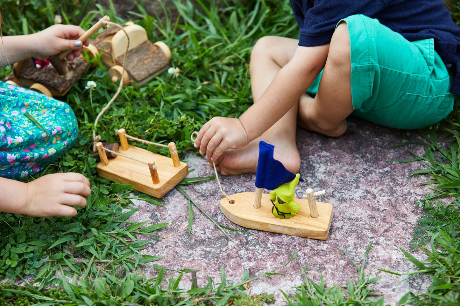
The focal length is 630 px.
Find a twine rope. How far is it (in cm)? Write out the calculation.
Pixel: (119, 86)
Endpoints: (98, 140), (122, 26)
Span in pixels = √((122 − 98)² + (140 − 26)²) = 116 px
True span ≈ 19.1 cm
Distance from the camera = focal length × true span ÷ span in pixels = 630 × 19.1 ÷ 116 = 103.7 cm
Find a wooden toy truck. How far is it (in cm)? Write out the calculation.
Pixel: (136, 55)
Endpoints: (94, 40), (167, 67)
Span in pixels = √((167 − 94)² + (67 − 40)²) = 78 px
True span ≈ 14.7 cm
Distance from the camera = focal length × true span ÷ span in pixels = 630 × 14.7 ÷ 78 = 118.7 cm
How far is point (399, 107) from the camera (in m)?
0.977
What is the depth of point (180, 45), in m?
1.278
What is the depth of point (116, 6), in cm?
137.9
